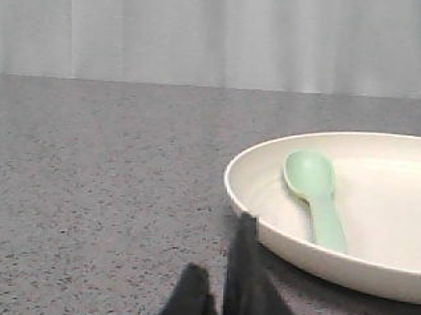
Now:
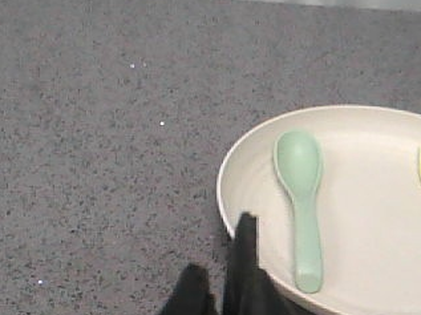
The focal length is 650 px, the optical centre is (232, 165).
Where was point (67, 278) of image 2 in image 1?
[54, 266]
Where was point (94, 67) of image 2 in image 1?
[93, 125]
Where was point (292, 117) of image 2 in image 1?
[300, 140]
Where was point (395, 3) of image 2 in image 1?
[390, 90]
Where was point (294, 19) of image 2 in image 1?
[292, 100]
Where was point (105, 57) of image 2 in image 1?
[104, 119]
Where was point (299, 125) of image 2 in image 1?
[307, 147]
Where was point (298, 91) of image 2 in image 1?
hidden
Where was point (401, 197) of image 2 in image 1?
out of view
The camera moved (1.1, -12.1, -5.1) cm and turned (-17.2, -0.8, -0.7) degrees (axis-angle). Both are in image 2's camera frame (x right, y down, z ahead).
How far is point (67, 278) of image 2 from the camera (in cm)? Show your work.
In image 1: (54, 266)
Lens distortion: small
With the camera's turn undone = (54, 266) rotated by (17.2, 0.8, 0.7) degrees = (64, 67)
Disparity in y = 67 - 278 = -211 px
Pixels from centre = 67 - 165 = -98 px
Depth = (focal length * move down - pixels from centre * move ahead) / disparity = (650 * (-12.1) - (-98) * (-5.1)) / (-211) = (-7865 - 499.8) / (-211) = -8364.8 / (-211) = 39.6 cm
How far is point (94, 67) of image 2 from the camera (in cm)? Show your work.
In image 1: (93, 125)
Lens distortion: small
With the camera's turn undone = (93, 125) rotated by (17.2, 0.8, 0.7) degrees = (95, -82)
Disparity in y = -82 - 67 = -149 px
Pixels from centre = -82 - 165 = -247 px
Depth = (focal length * move down - pixels from centre * move ahead) / disparity = (650 * (-12.1) - (-247) * (-5.1)) / (-149) = (-7865 - 1259.7) / (-149) = -9124.7 / (-149) = 61.2 cm
